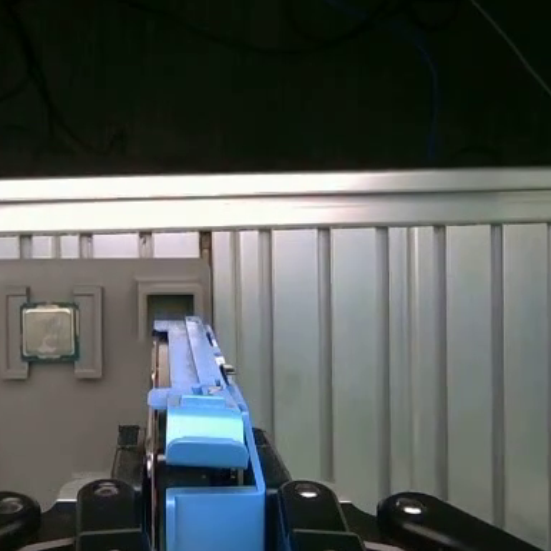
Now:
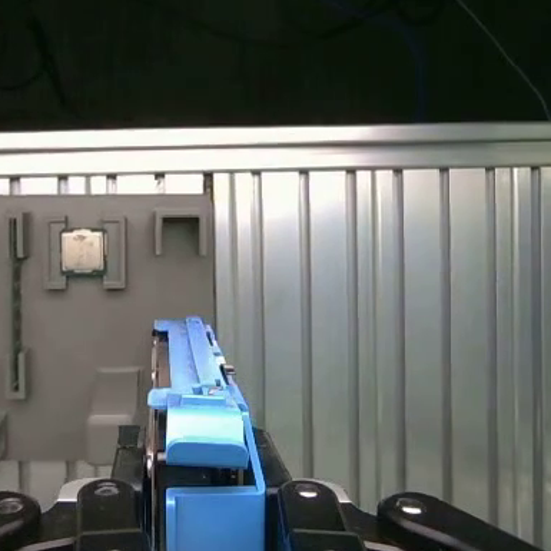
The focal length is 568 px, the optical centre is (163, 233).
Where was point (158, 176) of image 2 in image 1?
[143, 235]
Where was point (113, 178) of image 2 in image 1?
[89, 237]
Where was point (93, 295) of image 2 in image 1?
[62, 386]
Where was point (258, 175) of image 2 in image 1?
[267, 233]
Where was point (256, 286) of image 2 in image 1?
[265, 371]
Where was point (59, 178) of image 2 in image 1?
[21, 237]
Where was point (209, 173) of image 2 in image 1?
[206, 231]
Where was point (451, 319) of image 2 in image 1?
[504, 409]
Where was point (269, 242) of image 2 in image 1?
[280, 317]
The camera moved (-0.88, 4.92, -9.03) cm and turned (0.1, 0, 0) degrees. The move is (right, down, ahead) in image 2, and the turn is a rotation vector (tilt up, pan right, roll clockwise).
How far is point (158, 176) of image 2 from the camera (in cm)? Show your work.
Same point in image 1: (143, 235)
Lens distortion: small
Corrected for the turn = (143, 235) rotated by (-0.1, 0, 0) degrees = (143, 236)
Parallax in y = 236 − 176 = 60 px
Pixels from centre = 236 − 233 = 3 px
Depth = (focal length × move down − pixels from centre × move ahead) ÷ parallax = (568 × 4.92 − 3 × (-9.03)) ÷ 60 = (2794.56 − (-27.09)) ÷ 60 = 2821.65 ÷ 60 = 47.0 cm
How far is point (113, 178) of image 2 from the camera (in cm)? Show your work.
Same point in image 1: (89, 237)
Lens distortion: small
Corrected for the turn = (89, 237) rotated by (-0.1, 0, 0) degrees = (89, 238)
Parallax in y = 238 − 178 = 60 px
Pixels from centre = 238 − 233 = 5 px
Depth = (focal length × move down − pixels from centre × move ahead) ÷ parallax = (568 × 4.92 − 5 × (-9.03)) ÷ 60 = (2794.56 − (-45.15)) ÷ 60 = 2839.71 ÷ 60 = 47.3 cm
